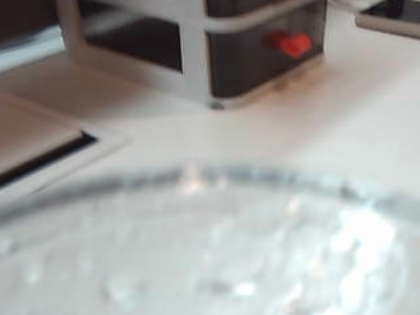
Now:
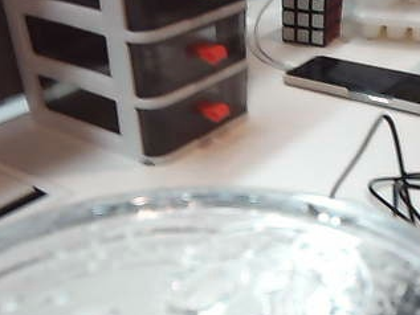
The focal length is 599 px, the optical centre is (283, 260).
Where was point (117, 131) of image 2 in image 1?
[177, 67]
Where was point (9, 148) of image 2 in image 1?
[44, 89]
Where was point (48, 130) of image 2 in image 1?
[90, 69]
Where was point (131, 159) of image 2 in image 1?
[195, 102]
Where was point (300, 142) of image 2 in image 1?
[393, 86]
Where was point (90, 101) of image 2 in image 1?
[144, 29]
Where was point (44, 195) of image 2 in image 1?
[94, 141]
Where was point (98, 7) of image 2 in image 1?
out of view
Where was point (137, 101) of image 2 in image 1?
[207, 22]
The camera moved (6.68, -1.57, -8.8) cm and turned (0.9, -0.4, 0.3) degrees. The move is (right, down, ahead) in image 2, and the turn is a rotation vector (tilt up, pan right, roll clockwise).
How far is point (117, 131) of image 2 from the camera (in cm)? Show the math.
Same point in image 1: (177, 67)
Lens distortion: small
Without the rotation = (177, 67) rotated by (-0.9, 0.4, -0.3) degrees = (181, 78)
Shift in x = 181 - 117 = 64 px
Pixels from centre = 181 - 283 = -102 px
Depth = (focal length * move right - pixels from centre * move ahead) / shift = (599 * 6.68 - (-102) * (-8.8)) / 64 = (4001.32 - 897.6) / 64 = 3103.72 / 64 = 48.5 cm
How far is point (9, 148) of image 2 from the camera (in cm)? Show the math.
Same point in image 1: (44, 89)
Lens distortion: small
Without the rotation = (44, 89) rotated by (-0.9, 0.4, -0.3) degrees = (49, 101)
Shift in y = 101 - 148 = -47 px
Pixels from centre = 101 - 260 = -159 px
Depth = (focal length * move down - pixels from centre * move ahead) / shift = (599 * (-1.57) - (-159) * (-8.8)) / (-47) = (-940.43 - 1399.2) / (-47) = -2339.63 / (-47) = 49.8 cm
